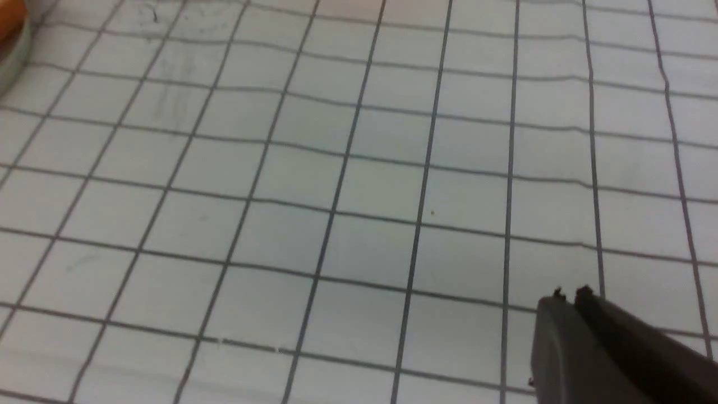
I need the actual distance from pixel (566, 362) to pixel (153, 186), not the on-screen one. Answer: roughly 26.3 cm
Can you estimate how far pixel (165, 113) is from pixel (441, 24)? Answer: roughly 19.6 cm
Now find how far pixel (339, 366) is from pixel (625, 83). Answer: roughly 25.2 cm
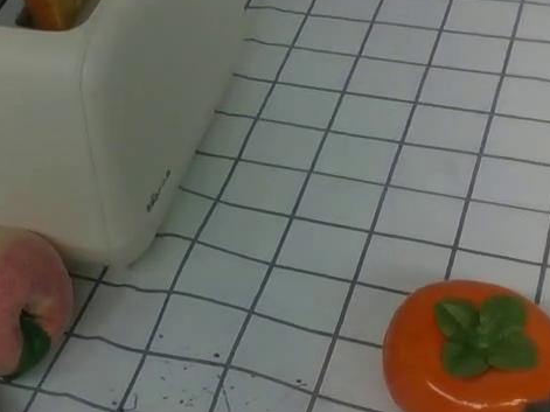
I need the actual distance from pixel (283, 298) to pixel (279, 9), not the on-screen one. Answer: roughly 27.3 cm
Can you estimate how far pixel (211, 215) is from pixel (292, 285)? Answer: roughly 7.5 cm
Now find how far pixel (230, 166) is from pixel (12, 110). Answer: roughly 18.8 cm
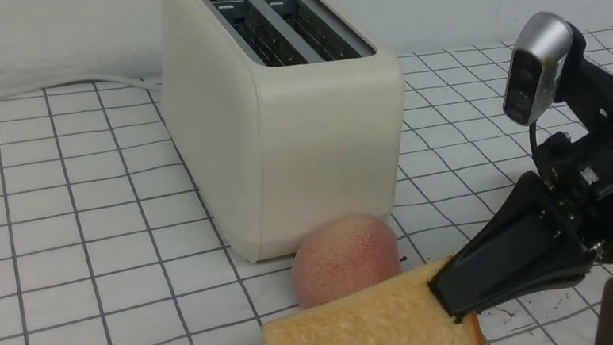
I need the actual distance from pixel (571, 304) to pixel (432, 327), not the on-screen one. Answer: roughly 21.5 cm
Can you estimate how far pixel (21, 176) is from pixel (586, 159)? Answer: roughly 47.6 cm
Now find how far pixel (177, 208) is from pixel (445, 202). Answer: roughly 23.4 cm
